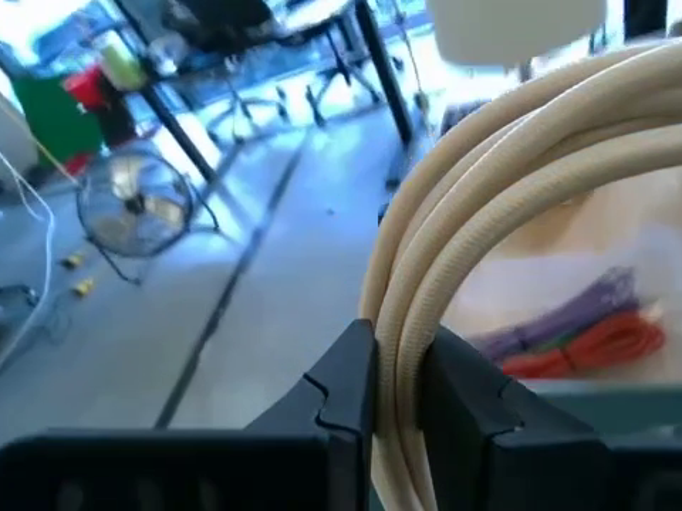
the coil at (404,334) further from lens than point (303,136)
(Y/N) N.
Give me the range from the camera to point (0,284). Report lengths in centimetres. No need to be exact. 314 cm.
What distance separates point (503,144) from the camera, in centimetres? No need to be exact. 8 cm.
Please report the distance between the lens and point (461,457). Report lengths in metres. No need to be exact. 0.07 m.
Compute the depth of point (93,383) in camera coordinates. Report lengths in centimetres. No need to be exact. 203 cm.
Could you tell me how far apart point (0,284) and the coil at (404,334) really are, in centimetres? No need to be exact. 385 cm.
